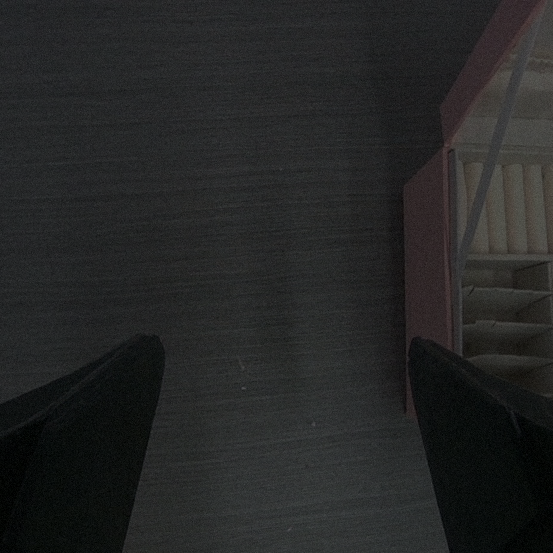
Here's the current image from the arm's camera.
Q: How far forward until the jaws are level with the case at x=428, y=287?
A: approximately 0.109 m
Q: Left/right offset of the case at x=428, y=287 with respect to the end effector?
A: right by 0.089 m
